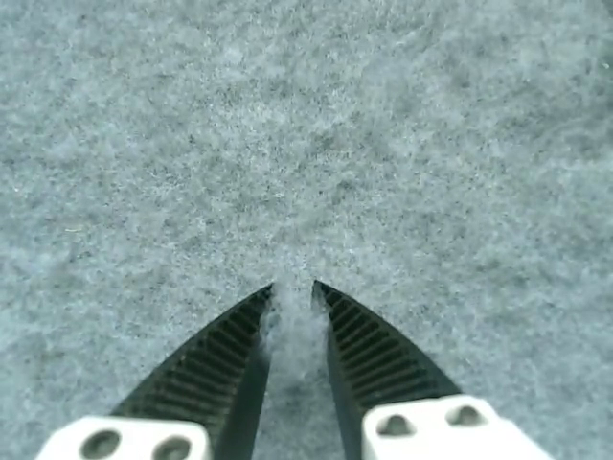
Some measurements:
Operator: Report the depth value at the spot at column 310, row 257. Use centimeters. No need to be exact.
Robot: 14
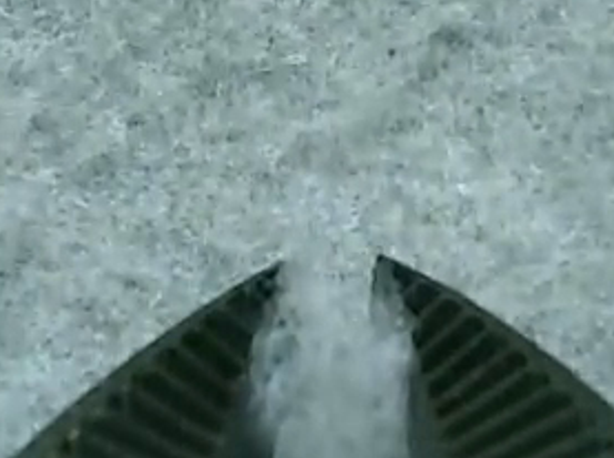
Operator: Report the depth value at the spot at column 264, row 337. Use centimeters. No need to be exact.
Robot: 12
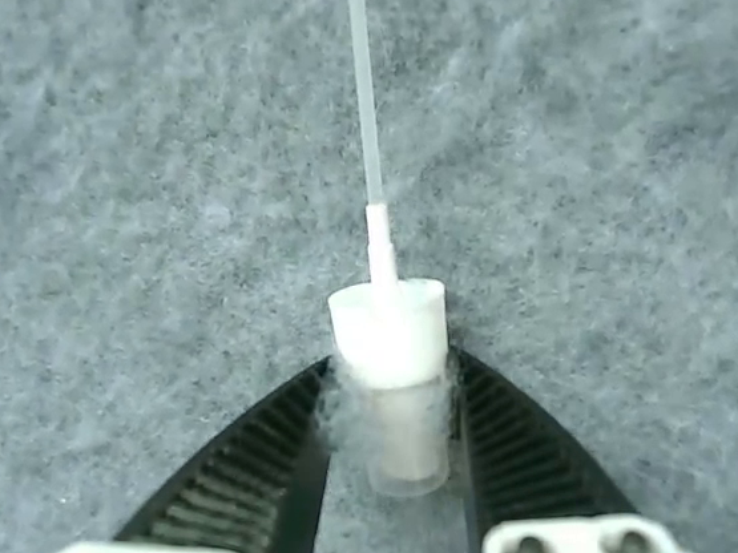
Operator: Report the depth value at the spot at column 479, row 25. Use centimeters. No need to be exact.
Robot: 11
